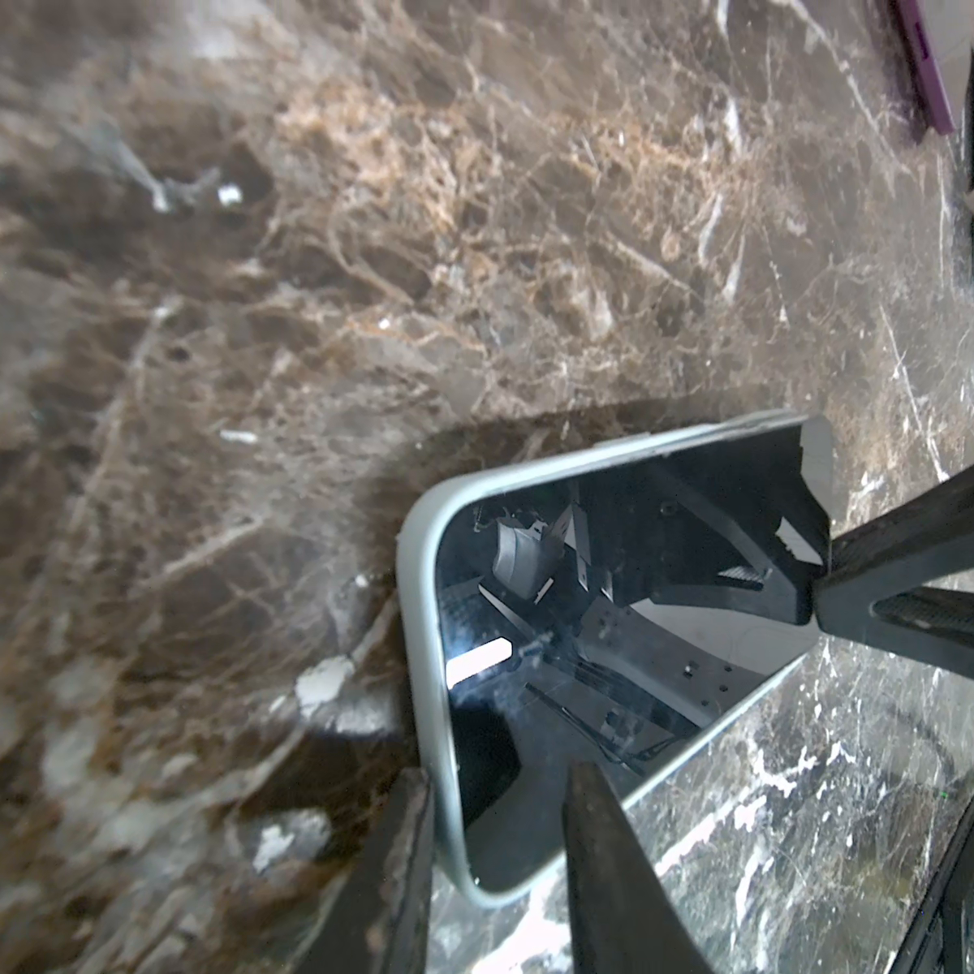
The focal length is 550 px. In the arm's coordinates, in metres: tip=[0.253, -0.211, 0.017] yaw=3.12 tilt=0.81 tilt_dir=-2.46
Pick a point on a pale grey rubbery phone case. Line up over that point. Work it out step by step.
Pale grey rubbery phone case: pixel (433, 512)
Going straight down, the gripper lands at: (492, 801)
Offset right in the picture ~ -0.011 m
Offset up in the picture ~ 0.048 m
Picture right, in the arm's axes = (cos(yaw), sin(yaw)) = (cos(3.12), sin(3.12)) = (-1.000, 0.022)
Picture up, in the arm's axes = (-sin(yaw), cos(yaw)) = (-0.022, -1.000)
Move = offset right * picture right + offset up * picture up = -0.011 * (-1.000, 0.022) + 0.048 * (-0.022, -1.000) = (0.010, -0.048) m
Goal = tip + move = (0.253, -0.211) + (0.010, -0.048) = (0.263, -0.259) m
Length of the move = sqrt(0.010**2 + (-0.048)**2) = 0.049 m
Lined up before moving (within 0.02 m)? 0.049 >= 0.02, so no
